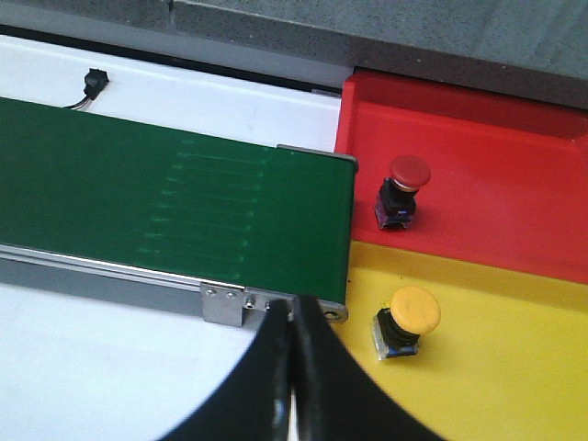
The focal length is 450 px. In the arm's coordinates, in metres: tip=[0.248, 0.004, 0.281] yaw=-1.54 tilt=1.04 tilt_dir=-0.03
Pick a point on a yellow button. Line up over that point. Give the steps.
Yellow button: pixel (413, 311)
Spot straight below the gripper: below the image
Error right in the image ≈ 0.103 m
Error up in the image ≈ 0.104 m
Image right, in the arm's axes = (cos(yaw), sin(yaw)) = (cos(-1.54), sin(-1.54)) = (0.031, -1.000)
Image up, in the arm's axes = (-sin(yaw), cos(yaw)) = (1.000, 0.031)
Move = error right × image right + error up × image up = 0.103 × (0.031, -1.000) + 0.104 × (1.000, 0.031) = (0.107, -0.100) m
New position = tip + move = (0.248, 0.004) + (0.107, -0.100) = (0.355, -0.096) m
Distance to move = √(0.107² + (-0.100)²) = 0.146 m
Lined up to begin with (within 0.02 m)? 0.146 ≥ 0.02, so no
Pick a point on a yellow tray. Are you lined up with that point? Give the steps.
Yellow tray: pixel (496, 396)
Spot straight below the gripper: below the image
Error right in the image ≈ 0.187 m
Error up in the image ≈ 0.068 m
Image right, in the arm's axes = (cos(yaw), sin(yaw)) = (cos(-1.54), sin(-1.54)) = (0.031, -1.000)
Image up, in the arm's axes = (-sin(yaw), cos(yaw)) = (1.000, 0.031)
Move = error right × image right + error up × image up = 0.187 × (0.031, -1.000) + 0.068 × (1.000, 0.031) = (0.074, -0.185) m
New position = tip + move = (0.248, 0.004) + (0.074, -0.185) = (0.322, -0.181) m
Distance to move = √(0.074² + (-0.185)²) = 0.199 m
Lined up (within 0.02 m)? 0.199 ≥ 0.02, so no
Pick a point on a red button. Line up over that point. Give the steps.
Red button: pixel (409, 174)
Spot straight below the gripper: below the image
Error right in the image ≈ 0.119 m
Error up in the image ≈ 0.234 m
Image right, in the arm's axes = (cos(yaw), sin(yaw)) = (cos(-1.54), sin(-1.54)) = (0.031, -1.000)
Image up, in the arm's axes = (-sin(yaw), cos(yaw)) = (1.000, 0.031)
Move = error right × image right + error up × image up = 0.119 × (0.031, -1.000) + 0.234 × (1.000, 0.031) = (0.238, -0.112) m
New position = tip + move = (0.248, 0.004) + (0.238, -0.112) = (0.486, -0.108) m
Distance to move = √(0.238² + (-0.112)²) = 0.263 m
Lined up to begin with (within 0.02 m)? 0.263 ≥ 0.02, so no
